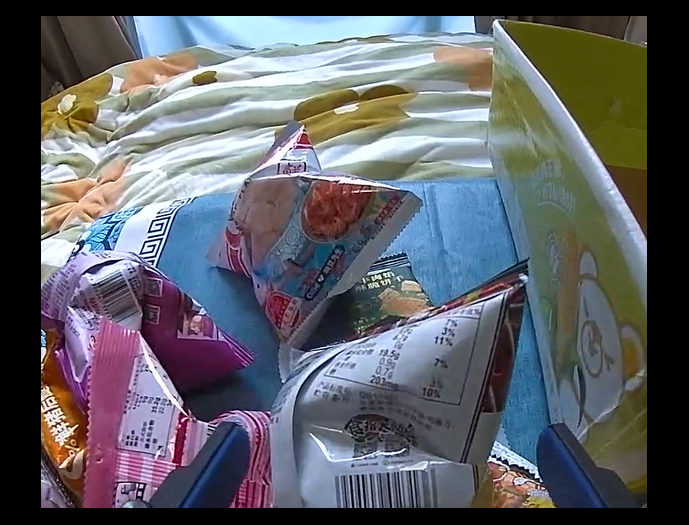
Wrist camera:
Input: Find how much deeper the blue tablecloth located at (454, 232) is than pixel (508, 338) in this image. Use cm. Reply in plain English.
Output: Relative to the camera, the blue tablecloth located at (454, 232) is deeper than pixel (508, 338) by 18.4 centimetres.
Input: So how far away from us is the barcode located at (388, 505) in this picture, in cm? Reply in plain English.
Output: From the lens, the barcode located at (388, 505) is about 9.1 centimetres away.
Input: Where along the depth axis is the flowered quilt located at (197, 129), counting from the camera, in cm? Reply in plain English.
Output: Along the camera's viewing axis, the flowered quilt located at (197, 129) is 82.3 centimetres out.
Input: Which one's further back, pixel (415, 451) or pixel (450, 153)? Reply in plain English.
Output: Measured from the camera, the farther of pixel (415, 451) and pixel (450, 153) is pixel (450, 153).
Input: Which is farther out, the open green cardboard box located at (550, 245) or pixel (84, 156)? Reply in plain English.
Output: Between the open green cardboard box located at (550, 245) and pixel (84, 156), the greater distance from the camera belongs to pixel (84, 156).
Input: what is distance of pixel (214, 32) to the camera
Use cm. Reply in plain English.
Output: From the viewpoint of this photo, pixel (214, 32) is 126.1 centimetres away.
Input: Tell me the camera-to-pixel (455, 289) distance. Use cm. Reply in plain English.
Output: Pixel (455, 289) lies at roughly 24.4 centimetres from the camera.
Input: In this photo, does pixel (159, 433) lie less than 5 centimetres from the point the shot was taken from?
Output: Nope.
